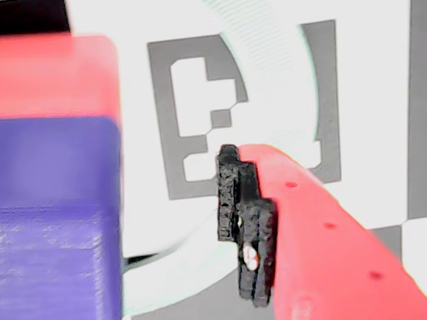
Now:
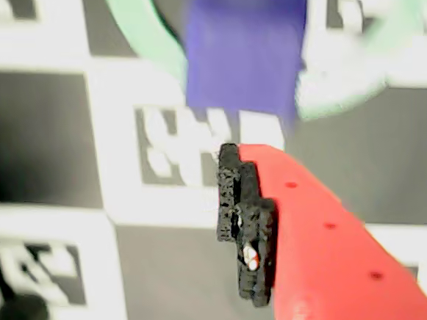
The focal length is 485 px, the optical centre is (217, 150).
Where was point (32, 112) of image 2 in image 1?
out of view
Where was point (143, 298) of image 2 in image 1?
out of view
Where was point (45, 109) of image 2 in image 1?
out of view
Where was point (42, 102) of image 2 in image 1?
out of view
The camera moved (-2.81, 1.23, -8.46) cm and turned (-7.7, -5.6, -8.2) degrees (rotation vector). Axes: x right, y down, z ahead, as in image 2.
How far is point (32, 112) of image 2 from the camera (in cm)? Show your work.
In image 1: out of view, so can't triangulate
Depth by eye ≈ 18.4 cm
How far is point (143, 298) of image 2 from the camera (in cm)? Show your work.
In image 1: out of view, so can't triangulate
Depth by eye ≈ 22.6 cm
